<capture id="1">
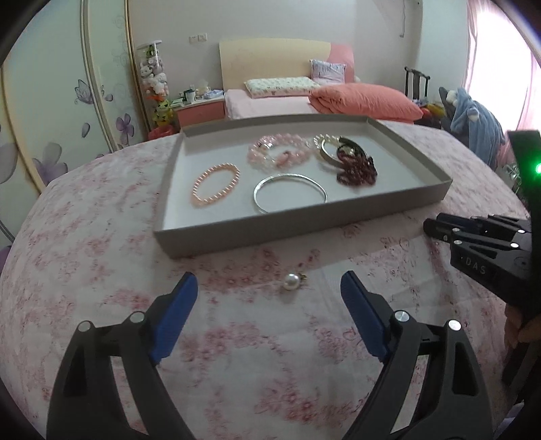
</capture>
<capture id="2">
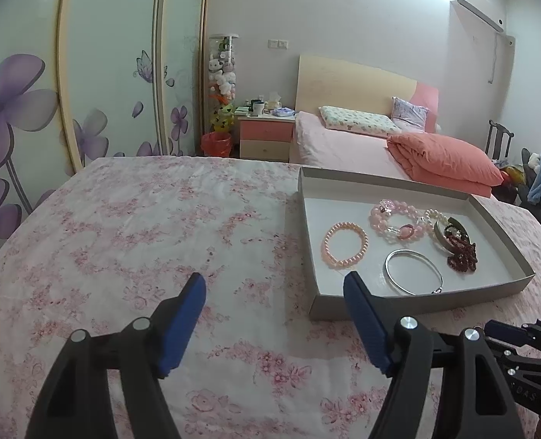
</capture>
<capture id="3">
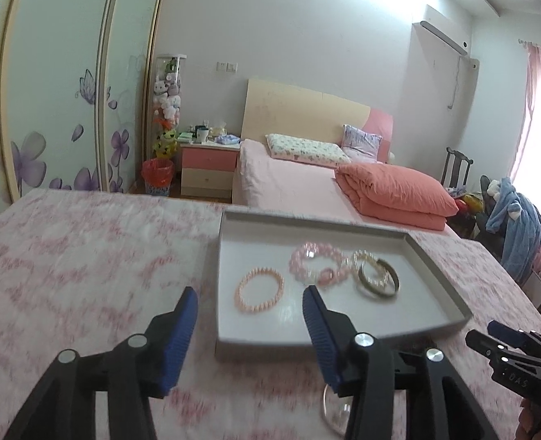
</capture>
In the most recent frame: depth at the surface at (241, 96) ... 199.7 cm.
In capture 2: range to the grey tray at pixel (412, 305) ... 15.9 cm.
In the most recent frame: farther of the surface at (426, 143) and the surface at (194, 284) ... The surface at (426, 143).
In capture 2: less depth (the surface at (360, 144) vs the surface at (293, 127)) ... The surface at (360, 144).
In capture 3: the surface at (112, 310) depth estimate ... 19.7 cm.
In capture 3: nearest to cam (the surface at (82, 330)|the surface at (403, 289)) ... The surface at (82, 330).
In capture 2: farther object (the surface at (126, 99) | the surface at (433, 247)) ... The surface at (126, 99).
